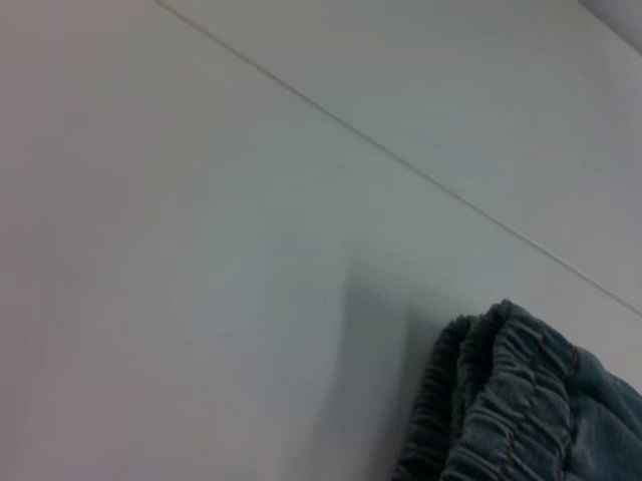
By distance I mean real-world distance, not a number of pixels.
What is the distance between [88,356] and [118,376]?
0.011 m

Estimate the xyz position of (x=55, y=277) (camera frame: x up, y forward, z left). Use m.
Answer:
(-0.011, 0.193, 0.081)

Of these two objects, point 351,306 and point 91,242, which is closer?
point 91,242

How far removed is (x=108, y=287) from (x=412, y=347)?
0.433 feet

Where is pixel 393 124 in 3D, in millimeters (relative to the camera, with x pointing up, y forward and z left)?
(70, 360, -47)

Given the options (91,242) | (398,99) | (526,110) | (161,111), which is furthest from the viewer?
(526,110)

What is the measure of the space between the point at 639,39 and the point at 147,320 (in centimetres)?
87.0

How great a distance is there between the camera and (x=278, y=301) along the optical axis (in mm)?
238

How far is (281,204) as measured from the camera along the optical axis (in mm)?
268

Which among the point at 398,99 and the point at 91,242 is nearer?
the point at 91,242

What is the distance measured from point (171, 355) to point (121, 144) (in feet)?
0.285

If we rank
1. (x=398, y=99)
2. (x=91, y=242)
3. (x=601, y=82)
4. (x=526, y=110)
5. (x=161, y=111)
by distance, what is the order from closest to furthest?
(x=91, y=242) → (x=161, y=111) → (x=398, y=99) → (x=526, y=110) → (x=601, y=82)

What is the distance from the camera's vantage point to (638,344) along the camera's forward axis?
0.383 meters

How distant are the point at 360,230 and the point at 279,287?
0.064m

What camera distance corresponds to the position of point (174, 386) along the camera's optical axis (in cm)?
19.5

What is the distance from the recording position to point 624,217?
1.582ft

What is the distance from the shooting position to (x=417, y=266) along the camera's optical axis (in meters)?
0.300

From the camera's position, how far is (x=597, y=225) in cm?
44.4

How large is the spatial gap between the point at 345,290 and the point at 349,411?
0.178 feet

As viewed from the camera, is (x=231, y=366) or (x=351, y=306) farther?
(x=351, y=306)

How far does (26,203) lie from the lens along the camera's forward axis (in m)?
0.201

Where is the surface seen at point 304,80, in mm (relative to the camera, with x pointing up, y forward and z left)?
(88, 332, 5)

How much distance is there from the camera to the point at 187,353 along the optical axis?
20.4 centimetres
